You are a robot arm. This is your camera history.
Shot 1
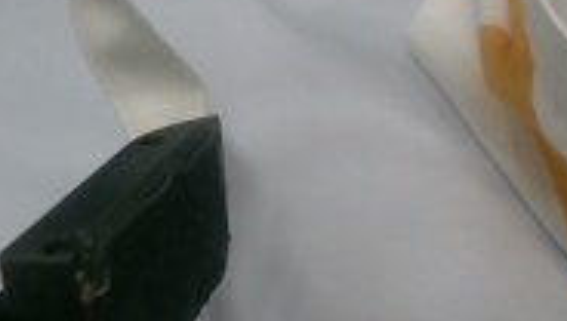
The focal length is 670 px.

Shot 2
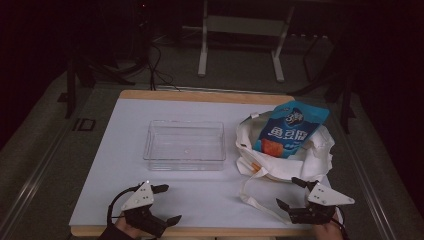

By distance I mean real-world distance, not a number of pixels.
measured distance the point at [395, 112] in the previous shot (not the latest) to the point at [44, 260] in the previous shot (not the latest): 175 mm.
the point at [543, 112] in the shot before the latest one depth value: 139 mm.
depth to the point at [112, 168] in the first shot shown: 85 mm.
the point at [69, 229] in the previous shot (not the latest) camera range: 72 mm.
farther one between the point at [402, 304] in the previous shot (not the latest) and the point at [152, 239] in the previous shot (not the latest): The point at [402, 304] in the previous shot (not the latest).
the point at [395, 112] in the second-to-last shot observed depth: 230 mm.
